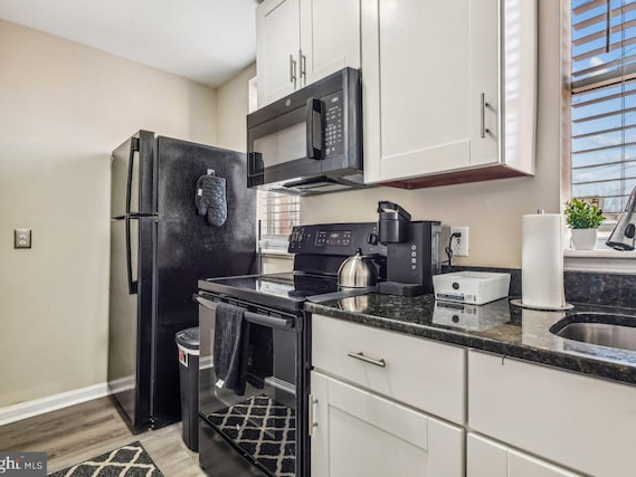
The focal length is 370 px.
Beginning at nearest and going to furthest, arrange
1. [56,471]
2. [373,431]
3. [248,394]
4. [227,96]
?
[373,431], [248,394], [56,471], [227,96]

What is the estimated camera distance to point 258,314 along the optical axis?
4.41 feet

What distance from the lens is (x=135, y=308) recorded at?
7.20 ft

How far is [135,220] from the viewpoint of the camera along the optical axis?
217cm

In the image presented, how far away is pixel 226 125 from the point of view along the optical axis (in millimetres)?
3213

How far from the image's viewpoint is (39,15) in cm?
229

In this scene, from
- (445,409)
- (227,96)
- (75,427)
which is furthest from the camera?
(227,96)

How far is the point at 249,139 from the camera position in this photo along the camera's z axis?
1.98 metres

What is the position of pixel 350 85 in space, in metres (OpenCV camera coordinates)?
(0.13, -0.62, 1.48)

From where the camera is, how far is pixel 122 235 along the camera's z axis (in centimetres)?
241

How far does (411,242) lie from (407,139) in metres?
0.39

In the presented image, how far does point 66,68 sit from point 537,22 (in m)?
2.83

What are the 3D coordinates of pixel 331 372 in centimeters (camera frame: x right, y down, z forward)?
(4, 42, 115)

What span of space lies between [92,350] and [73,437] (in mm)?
665

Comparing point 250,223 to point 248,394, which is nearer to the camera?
point 248,394

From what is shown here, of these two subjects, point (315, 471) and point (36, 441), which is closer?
point (315, 471)

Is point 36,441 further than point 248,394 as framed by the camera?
Yes

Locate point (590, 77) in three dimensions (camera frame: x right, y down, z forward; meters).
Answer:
(0.97, -0.57, 1.28)

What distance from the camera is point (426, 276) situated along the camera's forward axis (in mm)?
1391

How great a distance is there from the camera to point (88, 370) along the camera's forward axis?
2.66 meters

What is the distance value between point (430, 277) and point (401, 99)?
67 cm

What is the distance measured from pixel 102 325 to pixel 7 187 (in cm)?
109

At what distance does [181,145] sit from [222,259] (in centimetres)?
75
